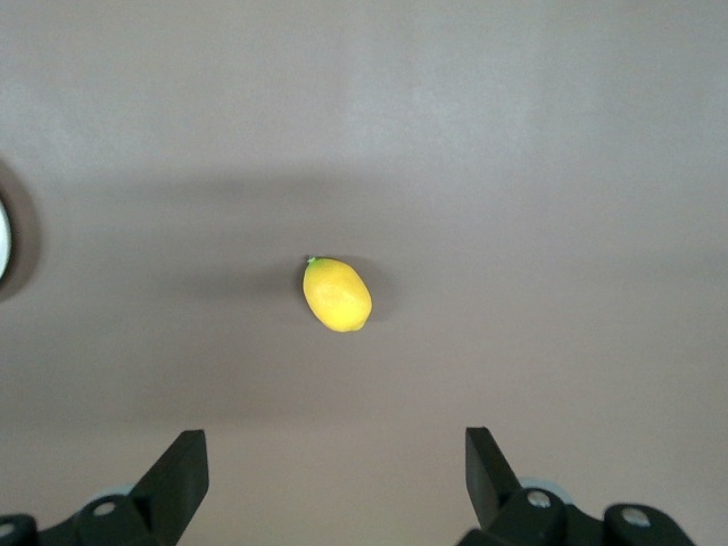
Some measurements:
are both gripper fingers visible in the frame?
Yes, both are visible.

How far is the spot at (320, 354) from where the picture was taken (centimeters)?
52.5

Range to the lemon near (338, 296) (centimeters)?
45.8

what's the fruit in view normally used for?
It's normally used for its sour juice and zest in food and drinks.

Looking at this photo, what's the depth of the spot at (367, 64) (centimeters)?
44.1

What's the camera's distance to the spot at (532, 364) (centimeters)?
53.3

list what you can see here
A yellow lemon on a plain grey surface, two black gripper fingers, and part of a pale rounded object at the left edge.

